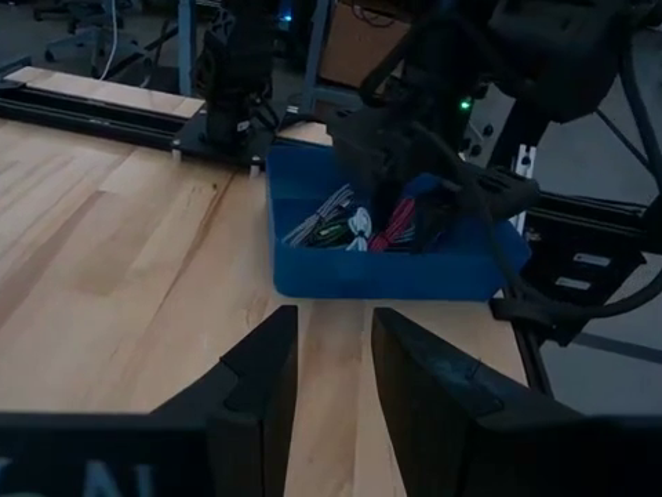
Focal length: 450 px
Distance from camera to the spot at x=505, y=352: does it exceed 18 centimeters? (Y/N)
Y

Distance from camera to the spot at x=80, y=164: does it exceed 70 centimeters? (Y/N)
N

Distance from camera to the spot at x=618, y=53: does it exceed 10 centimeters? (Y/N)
Y

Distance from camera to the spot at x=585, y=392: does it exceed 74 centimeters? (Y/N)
Y

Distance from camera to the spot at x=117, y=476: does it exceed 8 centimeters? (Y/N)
N

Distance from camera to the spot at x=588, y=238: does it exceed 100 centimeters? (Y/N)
N

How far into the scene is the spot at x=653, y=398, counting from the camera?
Roughly 151.3 centimeters.

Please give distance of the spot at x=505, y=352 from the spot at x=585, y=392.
approx 127.4 centimeters

